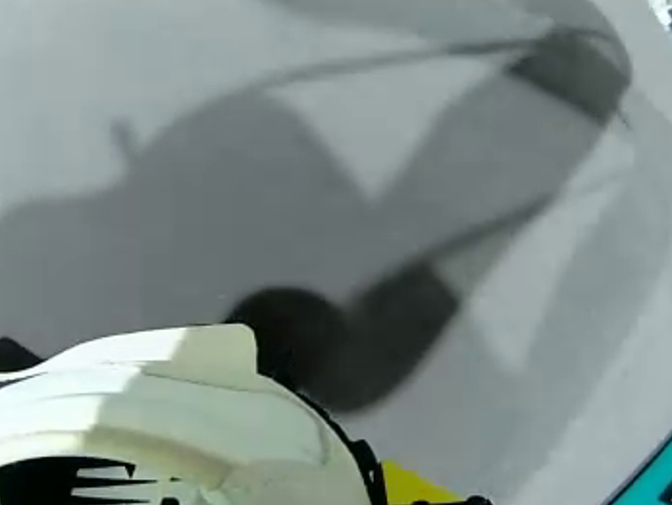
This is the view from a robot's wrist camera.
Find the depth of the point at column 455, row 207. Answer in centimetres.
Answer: Along the camera's viewing axis, the point at column 455, row 207 is 25.9 cm out.
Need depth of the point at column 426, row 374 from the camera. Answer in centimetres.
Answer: The range from the camera to the point at column 426, row 374 is 24.1 cm.
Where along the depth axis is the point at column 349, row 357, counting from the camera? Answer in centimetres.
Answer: The z-distance from the camera to the point at column 349, row 357 is 22.9 cm.
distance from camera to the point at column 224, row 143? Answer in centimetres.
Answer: The point at column 224, row 143 lies at roughly 22.5 cm from the camera.
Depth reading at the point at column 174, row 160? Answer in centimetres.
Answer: The point at column 174, row 160 has a depth from the camera of 21.6 cm.
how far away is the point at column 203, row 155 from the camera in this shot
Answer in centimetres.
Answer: The camera's distance to the point at column 203, row 155 comes out to 22.1 cm.
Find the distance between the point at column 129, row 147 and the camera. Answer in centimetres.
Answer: Relative to the camera, the point at column 129, row 147 sits at a depth of 21.0 cm.
